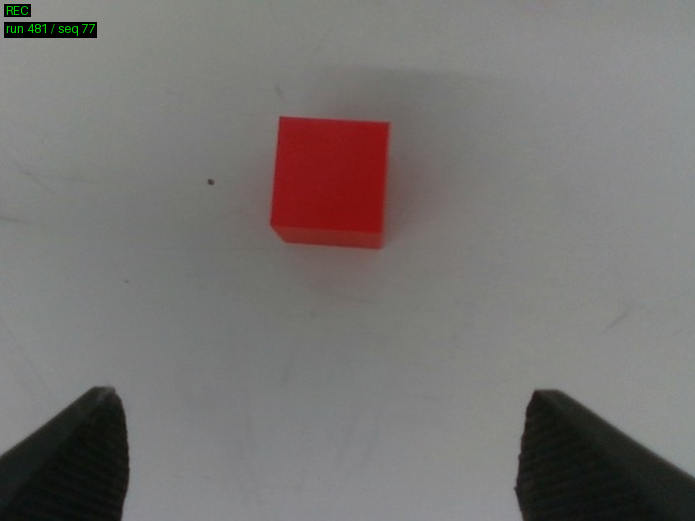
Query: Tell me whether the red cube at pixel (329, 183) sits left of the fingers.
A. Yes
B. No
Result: B
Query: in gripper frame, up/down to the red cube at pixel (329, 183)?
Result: up: 0.3 in
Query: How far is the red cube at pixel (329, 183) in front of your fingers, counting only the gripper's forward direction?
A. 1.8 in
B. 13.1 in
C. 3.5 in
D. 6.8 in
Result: D
